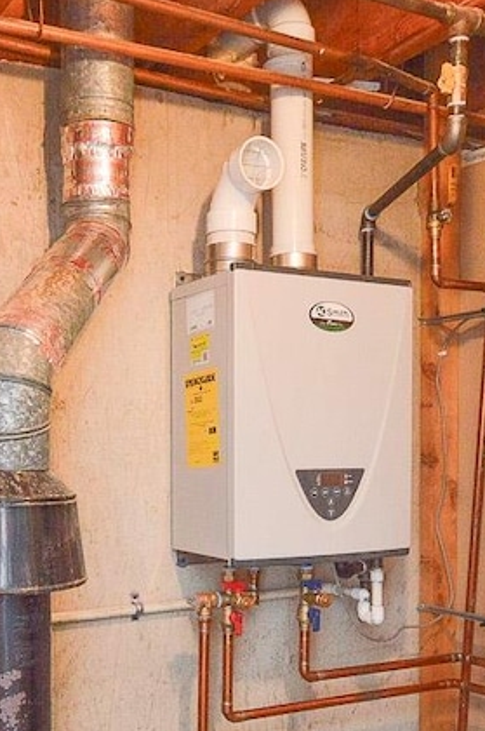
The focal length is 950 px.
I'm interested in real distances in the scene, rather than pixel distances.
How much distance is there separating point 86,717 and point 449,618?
107 cm

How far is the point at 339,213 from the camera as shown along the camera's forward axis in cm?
257

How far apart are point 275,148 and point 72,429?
737 millimetres

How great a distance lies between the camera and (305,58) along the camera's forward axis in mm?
2291

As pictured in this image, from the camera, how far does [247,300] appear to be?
203cm

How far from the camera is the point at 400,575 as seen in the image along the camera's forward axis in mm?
2569

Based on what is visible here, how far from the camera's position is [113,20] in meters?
2.04

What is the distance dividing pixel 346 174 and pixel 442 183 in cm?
24

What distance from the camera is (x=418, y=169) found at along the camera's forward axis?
2.32m

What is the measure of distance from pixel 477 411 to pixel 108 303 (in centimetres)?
103

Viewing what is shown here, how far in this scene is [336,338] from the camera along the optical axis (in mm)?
2124

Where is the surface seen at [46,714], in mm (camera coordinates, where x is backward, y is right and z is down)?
(-1521, -331, 584)

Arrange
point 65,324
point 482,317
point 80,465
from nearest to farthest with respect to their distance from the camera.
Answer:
point 65,324 < point 80,465 < point 482,317

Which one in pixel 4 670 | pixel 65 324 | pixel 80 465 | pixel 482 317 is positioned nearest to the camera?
pixel 4 670

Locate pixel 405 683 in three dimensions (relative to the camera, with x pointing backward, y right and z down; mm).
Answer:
(-2563, 457, 877)

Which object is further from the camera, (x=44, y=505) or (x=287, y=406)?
(x=287, y=406)

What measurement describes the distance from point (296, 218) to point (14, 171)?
616 millimetres

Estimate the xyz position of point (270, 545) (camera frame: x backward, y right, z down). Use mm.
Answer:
(-1998, 60, 381)

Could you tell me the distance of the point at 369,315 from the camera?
2.18 m

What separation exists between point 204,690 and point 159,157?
1.23 meters

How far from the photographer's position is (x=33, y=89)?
7.11ft

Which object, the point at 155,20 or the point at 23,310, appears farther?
the point at 155,20

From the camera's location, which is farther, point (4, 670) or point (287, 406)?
point (287, 406)
